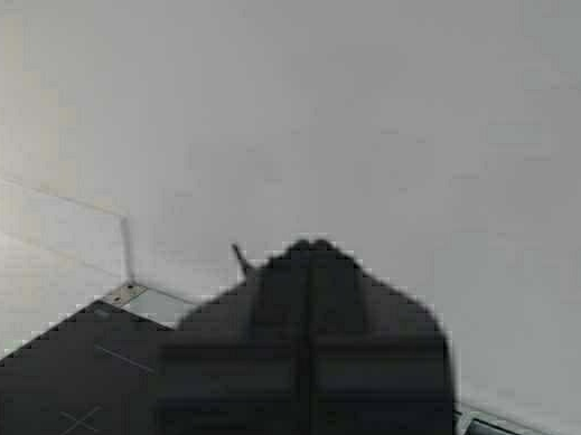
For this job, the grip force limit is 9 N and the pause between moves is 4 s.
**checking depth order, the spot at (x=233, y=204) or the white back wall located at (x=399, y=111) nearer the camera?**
Comparing how far the spot at (x=233, y=204) and the white back wall located at (x=399, y=111) are from the camera, the nearer is the white back wall located at (x=399, y=111).

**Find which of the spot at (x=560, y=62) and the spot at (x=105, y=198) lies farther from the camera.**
Checking the spot at (x=560, y=62) against the spot at (x=105, y=198), the farther from the camera turns out to be the spot at (x=105, y=198).

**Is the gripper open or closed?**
The gripper looks closed.

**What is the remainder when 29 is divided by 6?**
5

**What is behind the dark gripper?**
A pale wall

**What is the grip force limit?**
9 N

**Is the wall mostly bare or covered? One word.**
Bare

